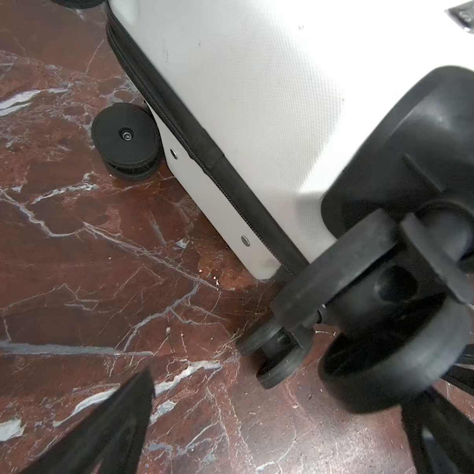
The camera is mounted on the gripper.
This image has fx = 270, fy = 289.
camera view, up or down, to get the fingers pointed at the black caster wheel @ (125,134) up
Quick one: is the black caster wheel @ (125,134) leftward of the tool tip? Write 1 for yes and 0 for no. 1
Along the gripper's axis, how far is the black caster wheel @ (125,134) ahead of the jaws? In millimeters, please. Just the number. 209
